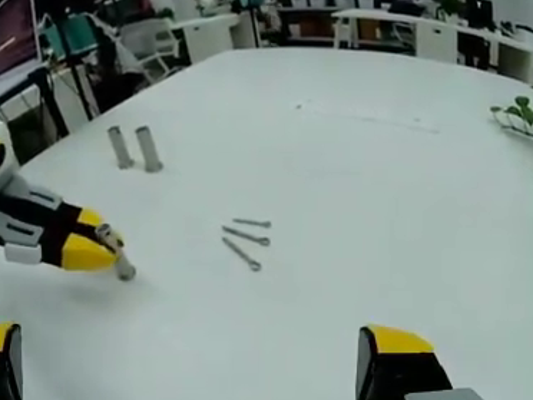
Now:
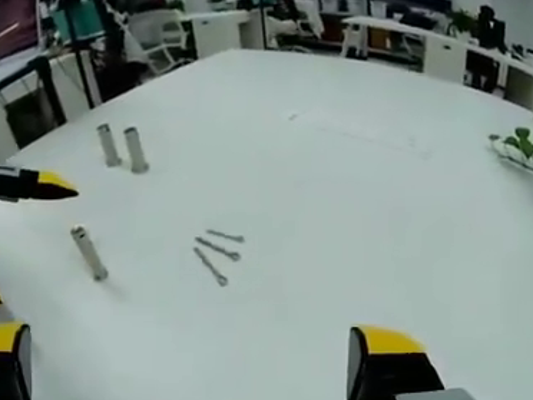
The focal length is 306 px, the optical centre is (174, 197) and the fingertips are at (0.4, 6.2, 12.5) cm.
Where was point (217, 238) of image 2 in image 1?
[244, 226]
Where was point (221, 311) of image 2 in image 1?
[254, 299]
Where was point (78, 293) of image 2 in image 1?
[107, 294]
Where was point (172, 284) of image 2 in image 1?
[204, 275]
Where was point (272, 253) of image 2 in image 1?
[300, 235]
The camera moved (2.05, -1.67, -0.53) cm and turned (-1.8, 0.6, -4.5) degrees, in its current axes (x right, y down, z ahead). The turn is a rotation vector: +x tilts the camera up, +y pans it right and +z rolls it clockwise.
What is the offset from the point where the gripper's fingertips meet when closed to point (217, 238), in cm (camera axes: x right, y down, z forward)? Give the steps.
In image 1: (244, 226)
Lens distortion: small
With the camera's turn undone = (244, 226) rotated by (1.8, -0.6, 4.5) degrees = (238, 222)
Shift in x = 238 − 217 = 21 px
Pixels from centre = 238 − 174 = 64 px
Depth = (focal length × move right − pixels from centre × move ahead) ÷ shift = (306 × 2.05 − 64 × (-0.53)) ÷ 21 = (627.3 − (-33.92)) ÷ 21 = 661.22 ÷ 21 = 31.5 cm
Right of the camera = (x − centre x) × depth ÷ focal length = (217 − 174) × 31.5 ÷ 306 = 4.4 cm
Down from the camera = (y − centre y) × depth ÷ focal length = (238 − 197) × 31.5 ÷ 306 = 4.2 cm
Offset = (right, down, depth) − fingertips = (4.4, 4.2, 31.5) − (0.4, 6.2, 12.5) = (4.0, -2.0, 19.0) cm
Between the fingers? no
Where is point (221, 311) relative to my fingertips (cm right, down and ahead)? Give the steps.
In image 1: (254, 299)
Lens distortion: too large to triangulate
Depth ≈ 23.6 cm
Right of the camera ≈ 3.8 cm
Down from the camera ≈ 9.4 cm
Offset = (right, down, depth) − fingertips = (3.8, 9.4, 23.6) − (0.4, 6.2, 12.5) = (3.4, 3.2, 11.1) cm
Between the fingers? no
